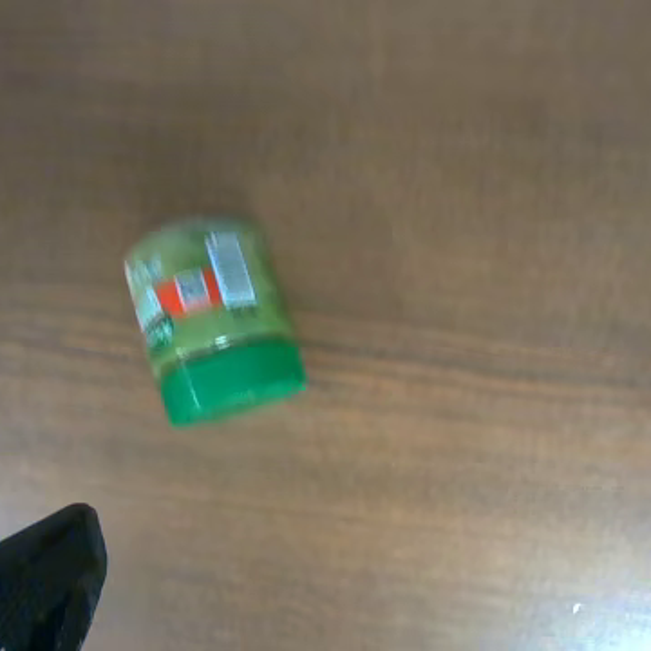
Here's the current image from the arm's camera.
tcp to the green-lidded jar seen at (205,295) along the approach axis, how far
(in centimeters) Roughly 16.4 cm ahead of the tips.
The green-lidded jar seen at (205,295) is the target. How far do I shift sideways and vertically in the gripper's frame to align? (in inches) You'd move 3.1 in to the left and 0.9 in down.
